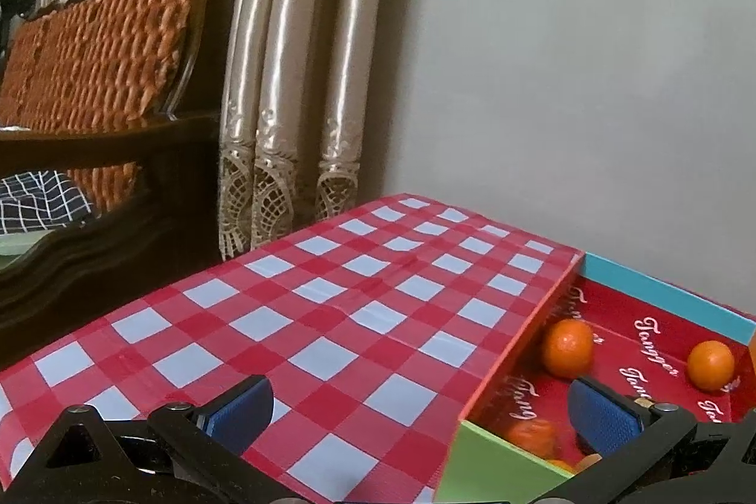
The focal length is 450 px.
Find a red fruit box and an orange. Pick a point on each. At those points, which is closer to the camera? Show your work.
Red fruit box: at (645, 323), depth ≈ 32.8 cm
Orange: at (568, 342), depth ≈ 26.5 cm
Comparison: 26.5 < 32.8
Closer to the camera: orange
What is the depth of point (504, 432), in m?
0.228
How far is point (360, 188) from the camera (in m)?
0.690
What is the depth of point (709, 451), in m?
0.078
